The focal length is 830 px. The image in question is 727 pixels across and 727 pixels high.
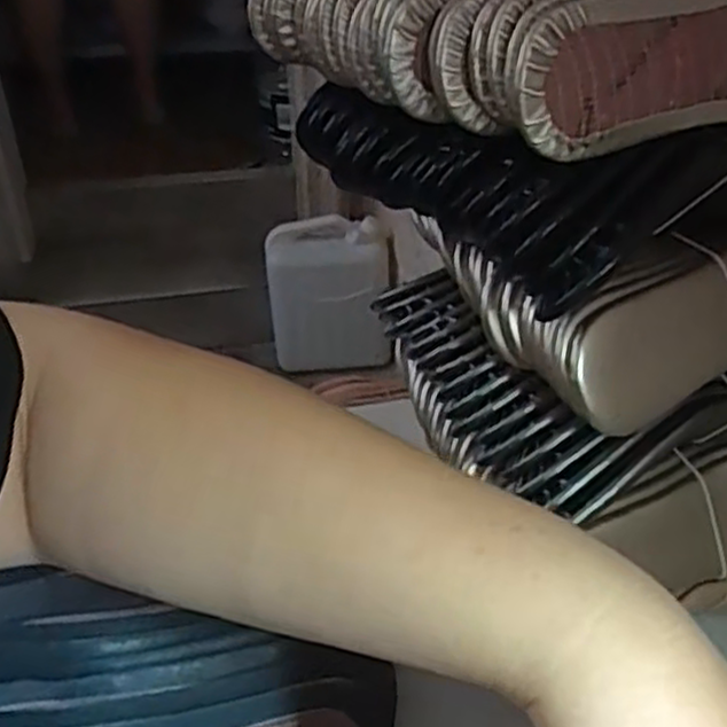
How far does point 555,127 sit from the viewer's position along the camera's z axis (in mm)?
274

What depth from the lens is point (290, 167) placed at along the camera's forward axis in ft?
7.039

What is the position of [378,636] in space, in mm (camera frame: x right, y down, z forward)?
(5, 77, 240)

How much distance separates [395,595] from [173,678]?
0.745ft

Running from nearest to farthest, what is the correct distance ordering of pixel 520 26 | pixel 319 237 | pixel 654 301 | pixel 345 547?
pixel 345 547 → pixel 520 26 → pixel 654 301 → pixel 319 237

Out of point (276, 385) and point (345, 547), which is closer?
point (345, 547)

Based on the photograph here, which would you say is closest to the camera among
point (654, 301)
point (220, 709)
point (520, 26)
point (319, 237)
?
point (520, 26)

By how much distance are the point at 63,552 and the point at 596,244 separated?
8.21 inches

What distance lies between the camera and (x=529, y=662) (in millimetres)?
206

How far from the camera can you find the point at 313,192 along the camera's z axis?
2.116 m

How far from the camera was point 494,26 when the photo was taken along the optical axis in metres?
0.278

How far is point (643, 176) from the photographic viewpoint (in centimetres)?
29.5

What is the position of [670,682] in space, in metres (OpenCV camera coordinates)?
(0.073, 0.075, 0.192)

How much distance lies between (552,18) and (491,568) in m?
0.173

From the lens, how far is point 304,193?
212.3 centimetres

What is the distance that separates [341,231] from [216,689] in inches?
57.78

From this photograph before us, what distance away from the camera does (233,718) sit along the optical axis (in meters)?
0.407

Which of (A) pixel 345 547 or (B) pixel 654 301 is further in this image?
(B) pixel 654 301

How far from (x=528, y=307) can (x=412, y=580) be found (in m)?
0.165

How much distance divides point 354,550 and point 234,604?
56mm

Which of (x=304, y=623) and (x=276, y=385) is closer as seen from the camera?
(x=304, y=623)

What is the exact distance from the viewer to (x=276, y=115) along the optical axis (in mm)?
2158

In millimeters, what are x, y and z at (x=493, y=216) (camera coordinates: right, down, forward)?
(50, -56, 312)
